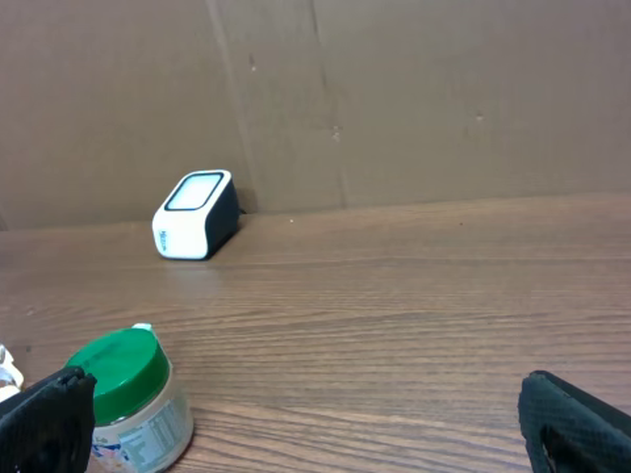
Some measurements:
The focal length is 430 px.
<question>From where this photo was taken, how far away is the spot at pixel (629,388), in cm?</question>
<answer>Estimated at 28.7 centimeters.</answer>
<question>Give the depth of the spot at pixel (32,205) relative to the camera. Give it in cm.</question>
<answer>That's 86.7 centimeters.</answer>
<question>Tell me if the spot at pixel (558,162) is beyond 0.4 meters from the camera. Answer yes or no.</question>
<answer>yes</answer>
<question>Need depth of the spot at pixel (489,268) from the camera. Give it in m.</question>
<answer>Roughly 0.441 meters.</answer>
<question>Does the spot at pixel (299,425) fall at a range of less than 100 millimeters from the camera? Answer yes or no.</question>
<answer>no</answer>
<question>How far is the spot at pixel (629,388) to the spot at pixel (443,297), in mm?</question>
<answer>About 160 millimeters apart.</answer>
